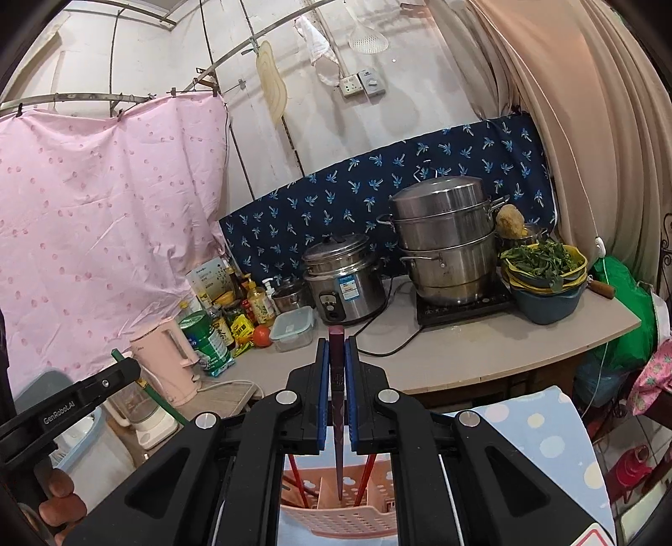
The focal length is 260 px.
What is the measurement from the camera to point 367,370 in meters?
0.093

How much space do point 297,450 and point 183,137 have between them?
4.131ft

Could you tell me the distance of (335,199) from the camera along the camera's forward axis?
0.984 meters

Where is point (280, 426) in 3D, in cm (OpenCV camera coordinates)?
(-1.6, 4.1, 6.5)

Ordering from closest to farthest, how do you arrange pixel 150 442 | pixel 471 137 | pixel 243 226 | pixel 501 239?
pixel 150 442
pixel 501 239
pixel 471 137
pixel 243 226

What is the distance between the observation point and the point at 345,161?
0.917 metres

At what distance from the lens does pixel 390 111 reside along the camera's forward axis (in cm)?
89.7

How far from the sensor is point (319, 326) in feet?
3.025

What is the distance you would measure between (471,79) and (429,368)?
1.070 metres

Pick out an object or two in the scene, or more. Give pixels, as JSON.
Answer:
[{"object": "dark purple chopstick", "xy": [337, 378]}, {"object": "blue dotted cloth", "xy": [542, 433]}, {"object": "green chopstick", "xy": [162, 403]}]

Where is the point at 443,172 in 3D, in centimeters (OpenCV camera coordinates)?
(38.9, -40.5, 84.4)

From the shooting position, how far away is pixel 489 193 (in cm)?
82.3

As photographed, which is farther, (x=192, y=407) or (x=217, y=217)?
(x=217, y=217)

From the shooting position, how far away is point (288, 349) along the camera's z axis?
822 mm

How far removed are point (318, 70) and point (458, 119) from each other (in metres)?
0.590

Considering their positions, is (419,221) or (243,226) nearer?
(419,221)

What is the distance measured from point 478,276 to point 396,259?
48.4 cm

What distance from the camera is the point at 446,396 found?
511 millimetres
